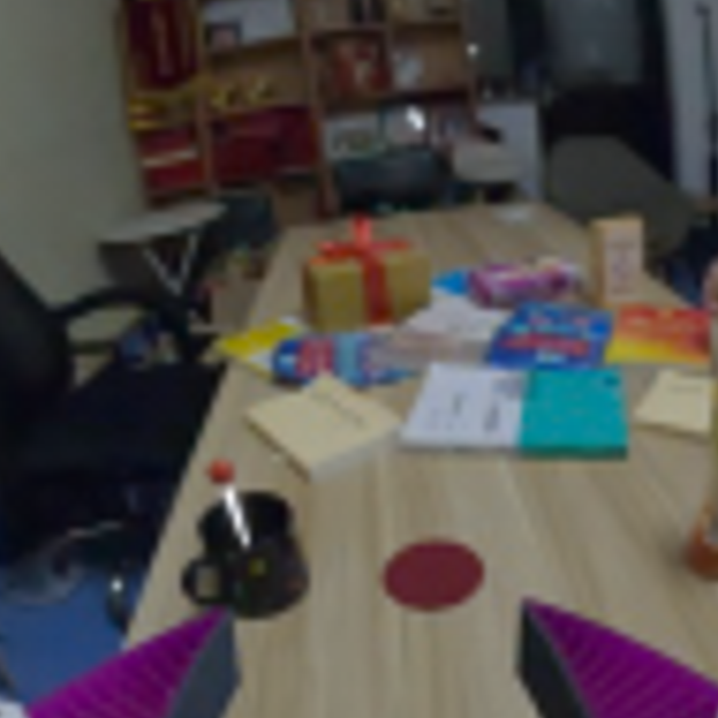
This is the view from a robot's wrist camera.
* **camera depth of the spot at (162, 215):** 3.046 meters
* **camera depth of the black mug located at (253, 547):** 0.527 meters
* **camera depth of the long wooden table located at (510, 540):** 0.606 meters
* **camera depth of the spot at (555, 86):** 3.391 meters
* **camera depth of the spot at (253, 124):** 3.292 meters
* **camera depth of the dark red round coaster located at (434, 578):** 0.573 meters
